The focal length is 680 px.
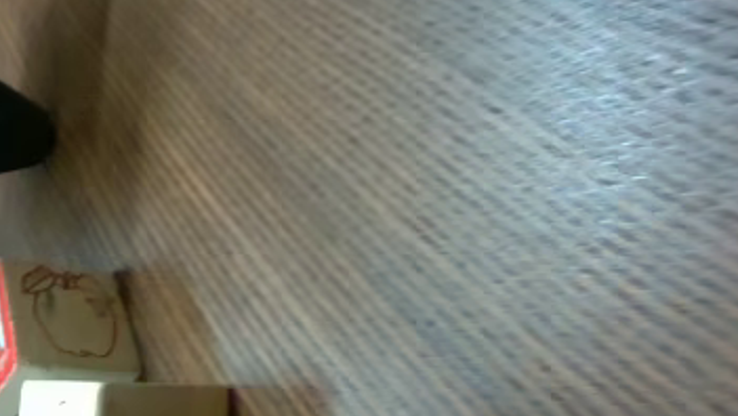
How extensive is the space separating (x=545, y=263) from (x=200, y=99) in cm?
9.0

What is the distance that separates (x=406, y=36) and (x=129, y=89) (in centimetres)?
8.9

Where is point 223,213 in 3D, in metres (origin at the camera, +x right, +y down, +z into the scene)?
(-0.031, 0.001, 0.141)

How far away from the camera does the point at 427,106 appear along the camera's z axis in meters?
0.113

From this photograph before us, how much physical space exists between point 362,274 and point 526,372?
0.032 metres

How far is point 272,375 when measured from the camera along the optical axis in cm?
12.3

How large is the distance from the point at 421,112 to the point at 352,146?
15 millimetres

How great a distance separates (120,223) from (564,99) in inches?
4.45

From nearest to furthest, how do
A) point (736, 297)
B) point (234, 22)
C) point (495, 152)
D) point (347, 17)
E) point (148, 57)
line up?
point (736, 297), point (495, 152), point (347, 17), point (234, 22), point (148, 57)

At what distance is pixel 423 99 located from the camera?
113 millimetres

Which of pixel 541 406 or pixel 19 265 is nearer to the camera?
pixel 541 406

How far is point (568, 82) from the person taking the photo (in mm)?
99

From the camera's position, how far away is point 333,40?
0.129 metres

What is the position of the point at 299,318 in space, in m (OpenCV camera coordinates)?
(-0.013, 0.020, 0.122)

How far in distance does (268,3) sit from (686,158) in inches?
3.54

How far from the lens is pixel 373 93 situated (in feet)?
0.396

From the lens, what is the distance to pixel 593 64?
0.097m

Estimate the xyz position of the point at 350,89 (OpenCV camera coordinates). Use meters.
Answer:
(-0.004, -0.021, 0.124)

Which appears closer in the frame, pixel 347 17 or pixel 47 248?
pixel 347 17

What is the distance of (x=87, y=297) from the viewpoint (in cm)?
15.0

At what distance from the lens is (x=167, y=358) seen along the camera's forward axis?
14.4 cm

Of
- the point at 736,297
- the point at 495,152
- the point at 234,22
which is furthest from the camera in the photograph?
the point at 234,22

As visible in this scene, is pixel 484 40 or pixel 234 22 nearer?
pixel 484 40
